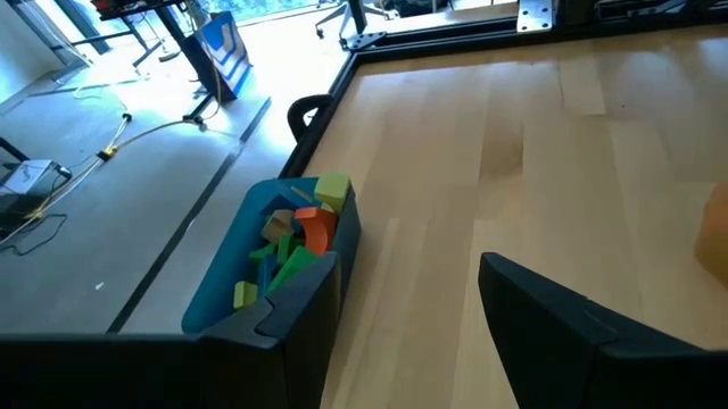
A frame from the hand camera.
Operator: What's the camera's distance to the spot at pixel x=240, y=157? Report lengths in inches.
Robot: 89.2 inches
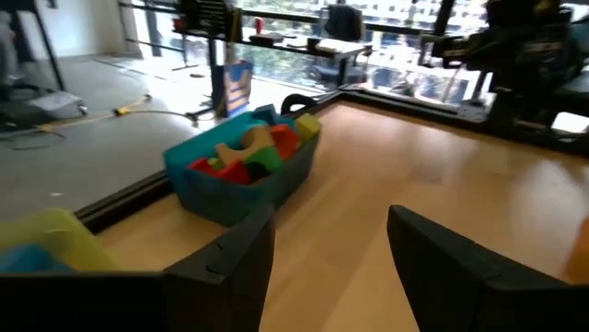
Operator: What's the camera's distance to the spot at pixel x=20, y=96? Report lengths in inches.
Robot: 106.8 inches
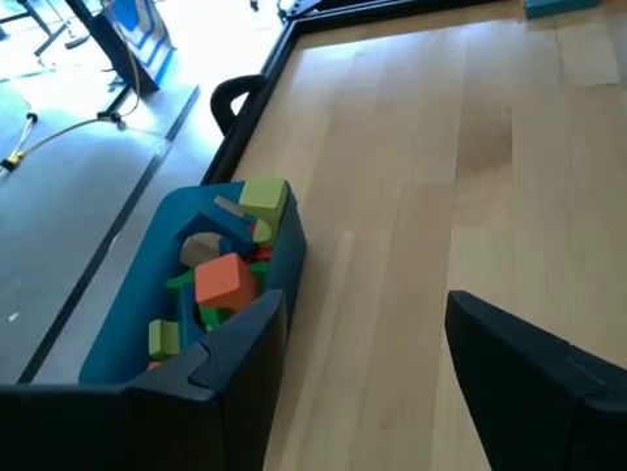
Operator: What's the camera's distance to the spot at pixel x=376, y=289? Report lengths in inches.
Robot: 13.3 inches
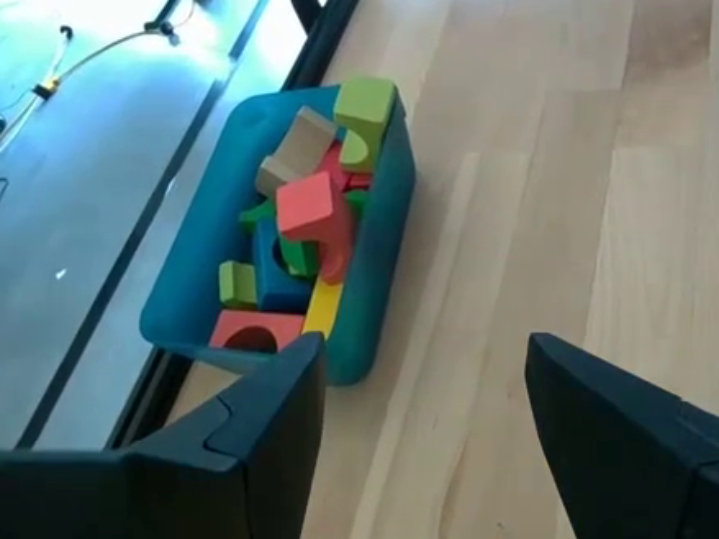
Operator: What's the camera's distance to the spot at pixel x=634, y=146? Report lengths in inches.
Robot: 12.4 inches
